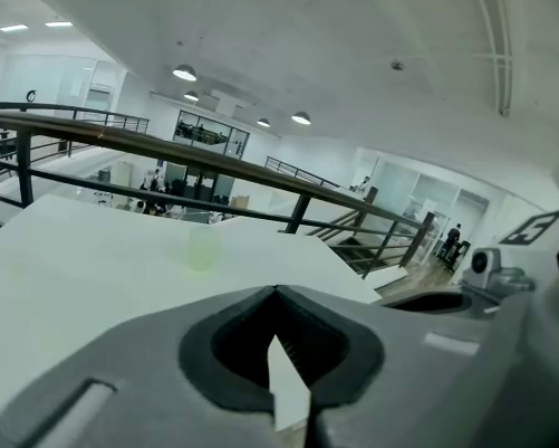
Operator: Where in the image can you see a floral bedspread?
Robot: Not found.
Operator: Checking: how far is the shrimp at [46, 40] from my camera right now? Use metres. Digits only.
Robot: Not found.
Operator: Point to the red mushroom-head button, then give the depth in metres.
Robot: No red mushroom-head button in this image.
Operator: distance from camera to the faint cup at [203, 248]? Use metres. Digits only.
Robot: 0.391
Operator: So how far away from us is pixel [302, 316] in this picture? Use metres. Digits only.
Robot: 0.065
